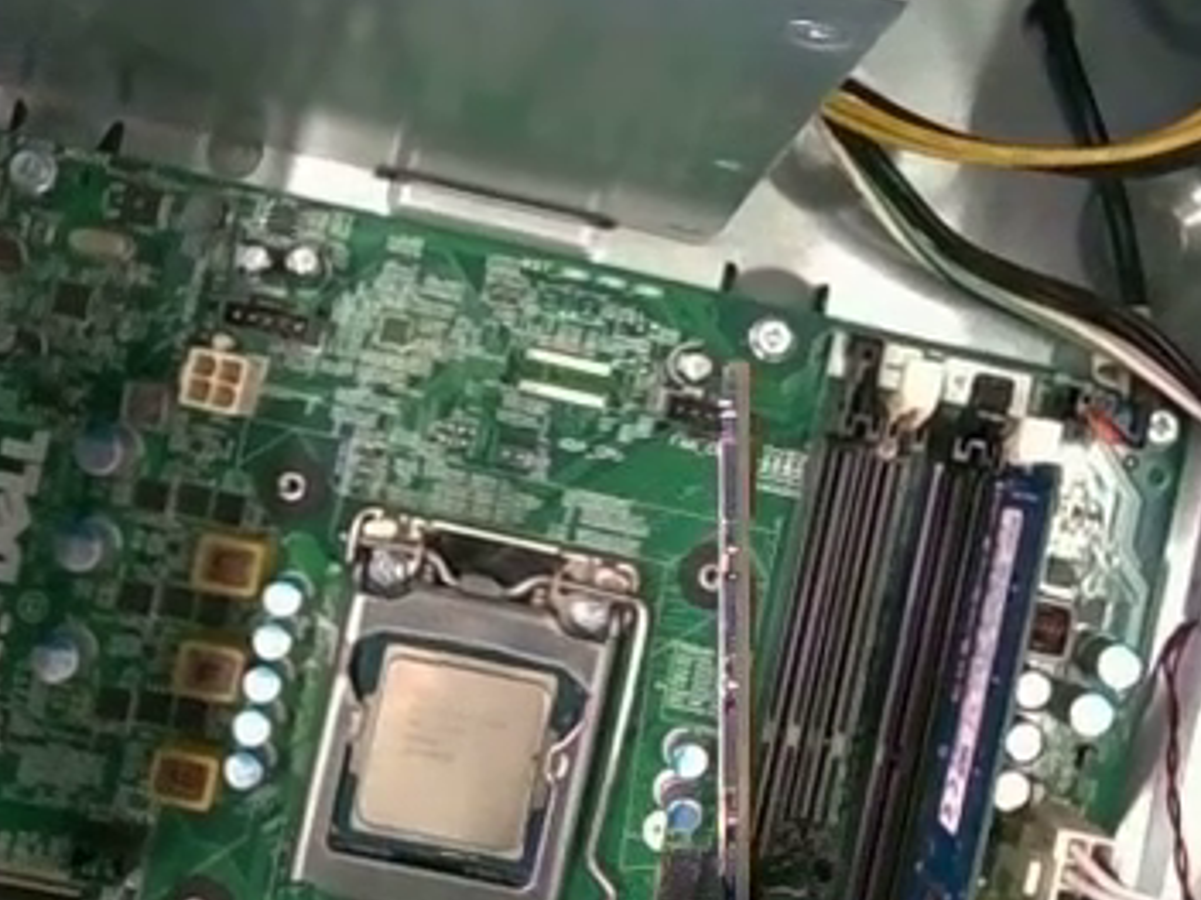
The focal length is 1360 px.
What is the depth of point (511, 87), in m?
0.160
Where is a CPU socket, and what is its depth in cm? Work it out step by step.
Pixel: (467, 740)
Edge pixels: (331, 713), (609, 770)
Apparent span = sqrt((609 - 331)^2 + (770 - 713)^2) = 284 px
Actual span: about 4.9 cm
Depth = focal length * actual span / apparent span = 1360 * 4.9 / 284 = 23.5 cm
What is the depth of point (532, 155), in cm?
20.2
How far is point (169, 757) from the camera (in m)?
0.229
